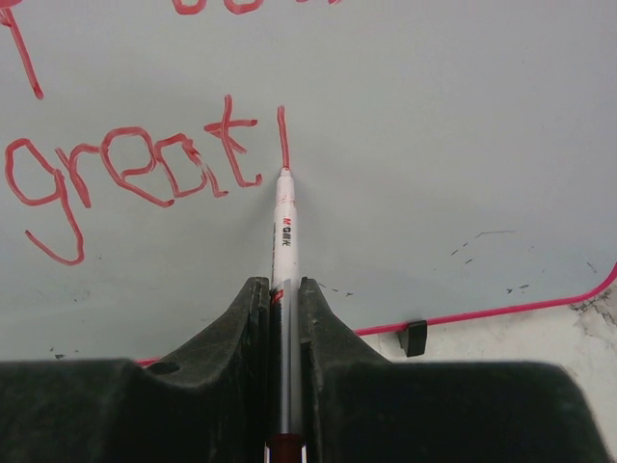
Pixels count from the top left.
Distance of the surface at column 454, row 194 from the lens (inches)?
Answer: 8.7 inches
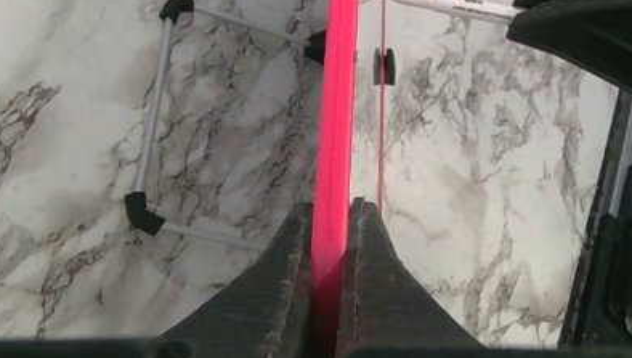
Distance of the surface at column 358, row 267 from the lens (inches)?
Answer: 4.1 inches
